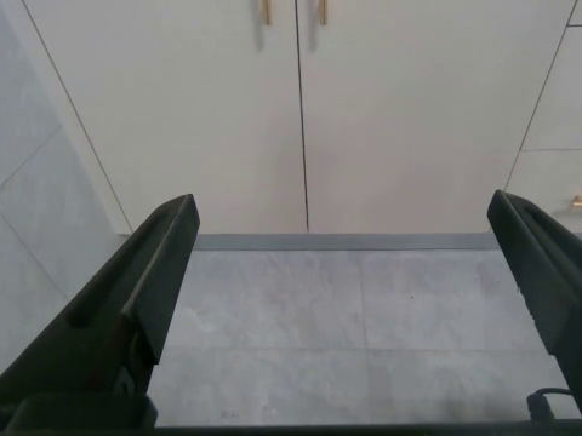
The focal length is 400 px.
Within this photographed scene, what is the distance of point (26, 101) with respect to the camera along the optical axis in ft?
2.118

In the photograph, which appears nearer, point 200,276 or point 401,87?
point 401,87

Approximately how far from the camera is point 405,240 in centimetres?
97.6

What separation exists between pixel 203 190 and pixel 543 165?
686 mm

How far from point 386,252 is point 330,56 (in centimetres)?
53.8

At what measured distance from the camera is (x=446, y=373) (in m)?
0.732

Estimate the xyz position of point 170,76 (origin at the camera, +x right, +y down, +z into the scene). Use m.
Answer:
(-0.199, -0.235, 0.669)

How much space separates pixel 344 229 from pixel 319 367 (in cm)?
30.5

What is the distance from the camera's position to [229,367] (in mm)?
767

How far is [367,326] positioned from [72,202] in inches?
24.80

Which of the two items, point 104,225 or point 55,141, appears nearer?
point 55,141

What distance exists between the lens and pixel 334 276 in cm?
94.3

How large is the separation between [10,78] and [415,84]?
24.69 inches

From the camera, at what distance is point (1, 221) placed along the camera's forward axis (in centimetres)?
58.2

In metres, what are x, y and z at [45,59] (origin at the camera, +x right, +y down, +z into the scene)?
(-0.394, -0.255, 0.659)

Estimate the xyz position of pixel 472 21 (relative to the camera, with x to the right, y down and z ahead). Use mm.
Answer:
(272, -296, 575)

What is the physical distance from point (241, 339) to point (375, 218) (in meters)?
0.384

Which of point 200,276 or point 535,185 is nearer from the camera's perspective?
point 535,185

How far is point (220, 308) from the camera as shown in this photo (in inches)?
34.67

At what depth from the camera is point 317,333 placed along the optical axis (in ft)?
2.686

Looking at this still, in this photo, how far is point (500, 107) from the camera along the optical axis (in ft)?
2.182
